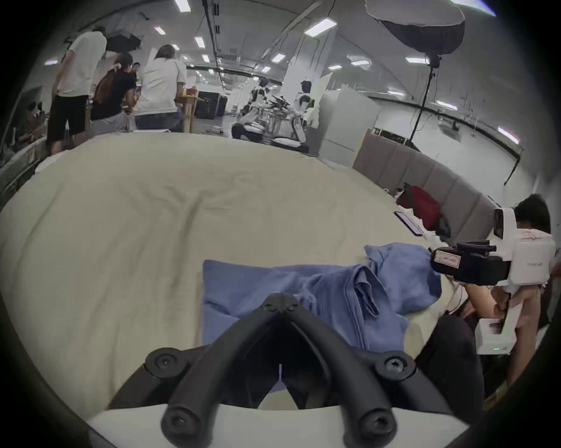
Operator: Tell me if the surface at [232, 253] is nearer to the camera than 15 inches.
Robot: yes
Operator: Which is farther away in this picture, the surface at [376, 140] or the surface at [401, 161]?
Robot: the surface at [376, 140]
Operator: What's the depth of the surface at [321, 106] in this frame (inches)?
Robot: roughly 118.8 inches
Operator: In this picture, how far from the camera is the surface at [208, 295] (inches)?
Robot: roughly 5.9 inches
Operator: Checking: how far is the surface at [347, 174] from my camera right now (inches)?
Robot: roughly 37.7 inches
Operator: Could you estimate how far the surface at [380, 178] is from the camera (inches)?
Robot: roughly 39.4 inches
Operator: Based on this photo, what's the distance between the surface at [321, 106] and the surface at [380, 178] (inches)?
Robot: roughly 120.6 inches
